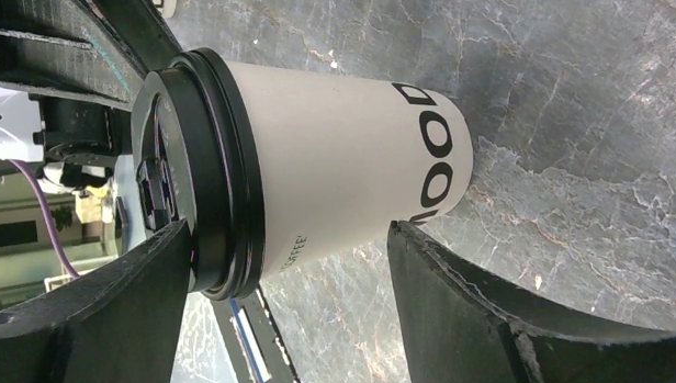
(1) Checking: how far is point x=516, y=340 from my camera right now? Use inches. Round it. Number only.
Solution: 3
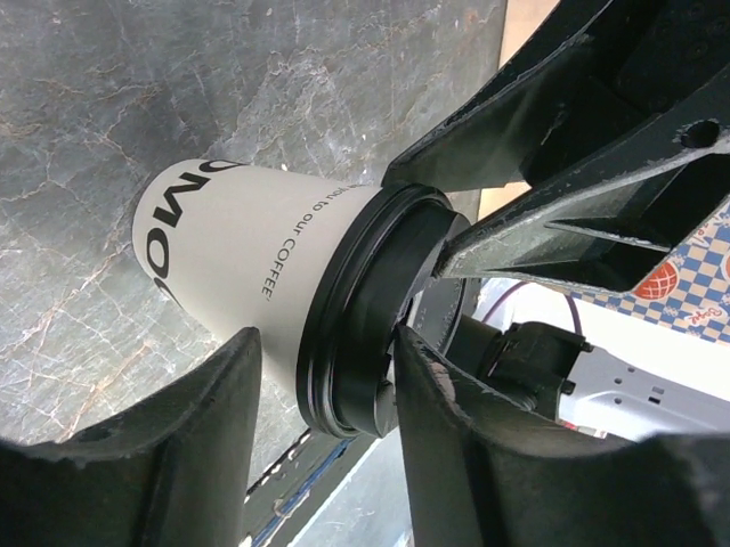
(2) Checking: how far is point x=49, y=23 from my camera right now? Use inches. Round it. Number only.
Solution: 6
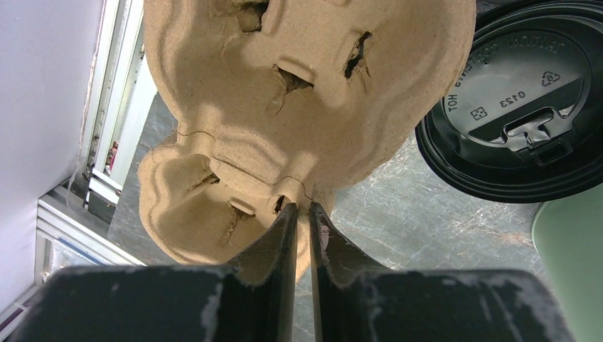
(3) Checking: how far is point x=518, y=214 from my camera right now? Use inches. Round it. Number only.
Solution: 8
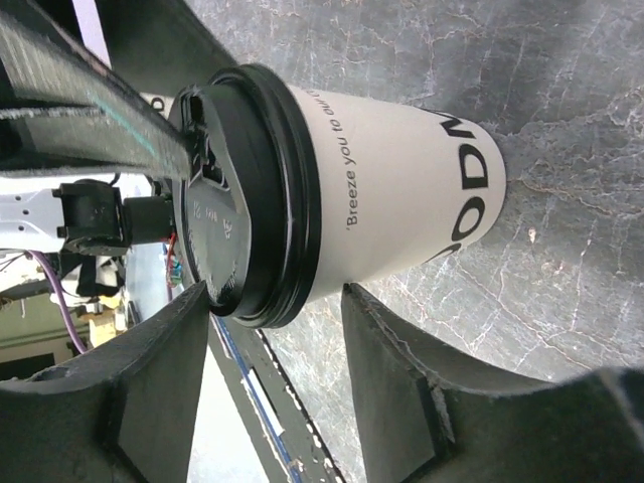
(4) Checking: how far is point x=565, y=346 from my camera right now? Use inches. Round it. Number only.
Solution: 7
